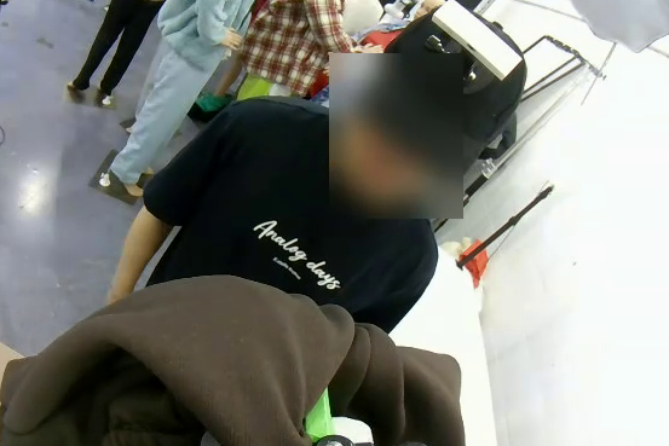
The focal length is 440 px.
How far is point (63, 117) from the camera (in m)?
2.297
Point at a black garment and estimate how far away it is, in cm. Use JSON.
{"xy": [244, 187], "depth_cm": 61.8}
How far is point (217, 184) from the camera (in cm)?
63.8
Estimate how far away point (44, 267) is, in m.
1.712
